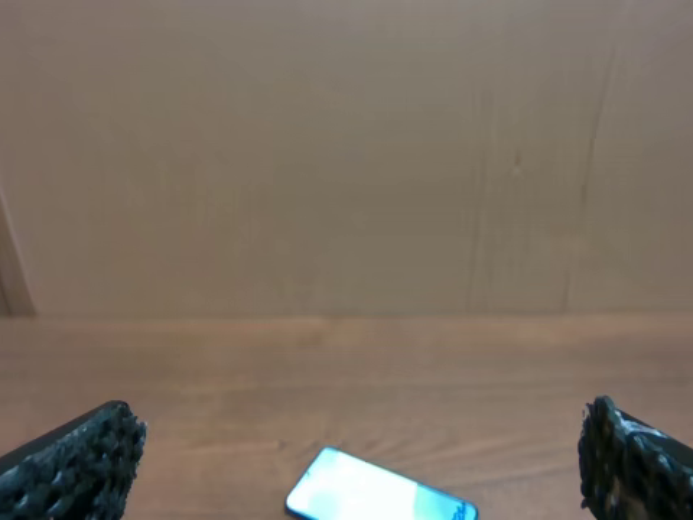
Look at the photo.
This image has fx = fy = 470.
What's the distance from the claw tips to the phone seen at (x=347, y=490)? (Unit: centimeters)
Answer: I'd put it at 37.2 cm.
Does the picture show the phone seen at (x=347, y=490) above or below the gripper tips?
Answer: The phone seen at (x=347, y=490) appears below the gripper tips in the picture.
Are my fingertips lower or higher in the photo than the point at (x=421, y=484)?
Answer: The fingertips are higher in the photo.
